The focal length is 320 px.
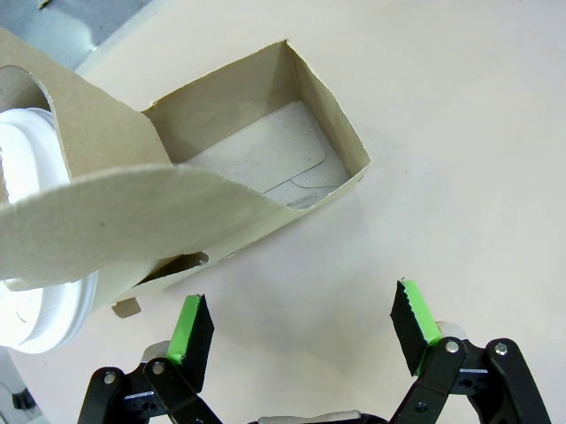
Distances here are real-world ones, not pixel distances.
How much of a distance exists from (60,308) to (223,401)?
0.198 metres

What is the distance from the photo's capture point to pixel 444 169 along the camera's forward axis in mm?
226

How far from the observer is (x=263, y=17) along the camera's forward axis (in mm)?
255

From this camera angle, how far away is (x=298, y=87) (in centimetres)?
22.5

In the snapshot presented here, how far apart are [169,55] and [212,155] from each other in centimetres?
11.7

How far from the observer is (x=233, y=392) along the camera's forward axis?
0.787 feet

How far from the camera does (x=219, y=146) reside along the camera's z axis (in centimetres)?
25.2

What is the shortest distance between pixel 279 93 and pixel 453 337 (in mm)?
195

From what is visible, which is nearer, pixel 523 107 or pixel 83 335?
pixel 523 107

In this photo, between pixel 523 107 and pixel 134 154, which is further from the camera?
pixel 523 107

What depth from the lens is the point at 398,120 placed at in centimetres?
23.3

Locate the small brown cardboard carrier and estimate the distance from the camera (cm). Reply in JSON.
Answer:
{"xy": [292, 132], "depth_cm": 24.5}

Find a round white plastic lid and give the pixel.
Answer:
(35, 291)

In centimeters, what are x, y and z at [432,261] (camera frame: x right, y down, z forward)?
(11.4, 3.4, 22.4)

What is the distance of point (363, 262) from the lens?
23.2cm

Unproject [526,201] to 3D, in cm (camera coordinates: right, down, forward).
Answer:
(20.3, -1.2, 21.3)

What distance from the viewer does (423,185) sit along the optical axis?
22.8 cm

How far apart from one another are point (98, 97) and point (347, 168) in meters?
0.175

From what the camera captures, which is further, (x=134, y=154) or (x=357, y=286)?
(x=357, y=286)
